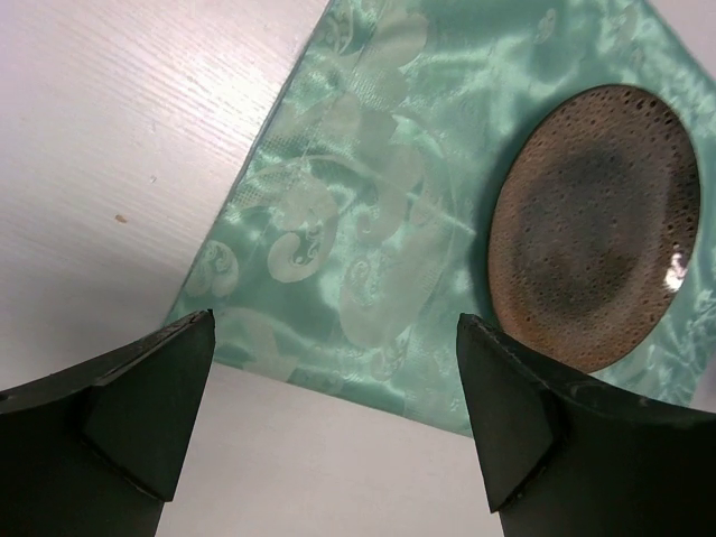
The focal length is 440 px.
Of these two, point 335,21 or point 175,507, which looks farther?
point 175,507

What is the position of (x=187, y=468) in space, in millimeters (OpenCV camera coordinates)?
(-117, 138, 297)

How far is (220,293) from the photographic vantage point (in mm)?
277

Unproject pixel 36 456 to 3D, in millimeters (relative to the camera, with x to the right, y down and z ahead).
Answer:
(-50, 29, 66)

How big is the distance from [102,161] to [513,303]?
0.31m

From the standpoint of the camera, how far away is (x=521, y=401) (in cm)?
9.3

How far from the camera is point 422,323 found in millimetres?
341

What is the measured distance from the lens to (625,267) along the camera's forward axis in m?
0.41

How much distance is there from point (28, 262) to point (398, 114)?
24.1 centimetres

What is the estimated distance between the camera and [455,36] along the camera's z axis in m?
0.30

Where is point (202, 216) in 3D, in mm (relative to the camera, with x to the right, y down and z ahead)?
(-95, -31, 267)

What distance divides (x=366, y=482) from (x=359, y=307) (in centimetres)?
15.3

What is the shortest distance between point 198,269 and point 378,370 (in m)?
0.15

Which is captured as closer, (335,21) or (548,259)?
(335,21)

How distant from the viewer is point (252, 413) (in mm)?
306

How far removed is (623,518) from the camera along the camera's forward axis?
63mm

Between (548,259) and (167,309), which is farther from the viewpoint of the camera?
(548,259)

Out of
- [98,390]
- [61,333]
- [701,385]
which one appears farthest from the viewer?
[701,385]

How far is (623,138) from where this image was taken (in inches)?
14.73

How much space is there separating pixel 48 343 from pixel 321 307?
6.48 inches

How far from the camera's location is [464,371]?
14.0 centimetres

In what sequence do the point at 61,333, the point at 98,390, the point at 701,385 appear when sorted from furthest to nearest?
the point at 701,385
the point at 61,333
the point at 98,390

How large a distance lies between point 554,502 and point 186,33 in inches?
10.74
